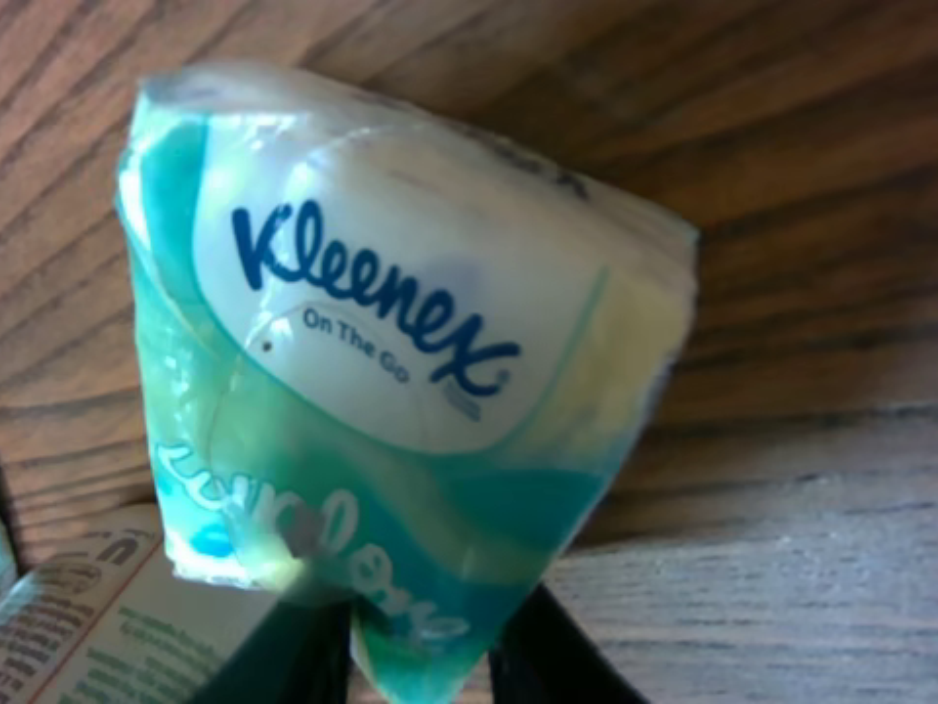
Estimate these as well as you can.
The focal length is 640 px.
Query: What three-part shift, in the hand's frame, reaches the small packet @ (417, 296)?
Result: left by 0.001 meters / up by 0.051 meters / back by 0.015 meters
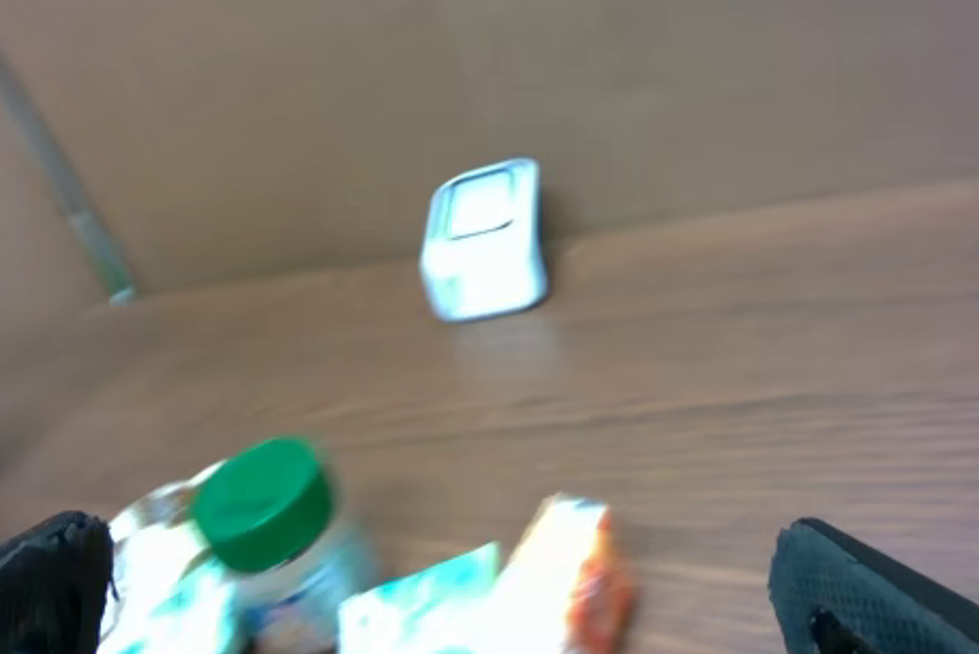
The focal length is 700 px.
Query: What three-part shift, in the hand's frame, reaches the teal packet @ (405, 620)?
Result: left by 0.017 meters / down by 0.165 meters / forward by 0.129 meters
